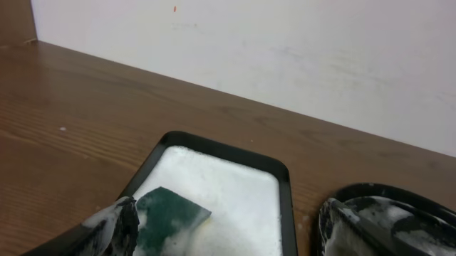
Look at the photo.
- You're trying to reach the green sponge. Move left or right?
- Left
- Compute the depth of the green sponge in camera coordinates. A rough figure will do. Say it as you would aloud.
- Two hundred forty-five millimetres
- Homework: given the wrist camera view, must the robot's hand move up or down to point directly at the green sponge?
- Down
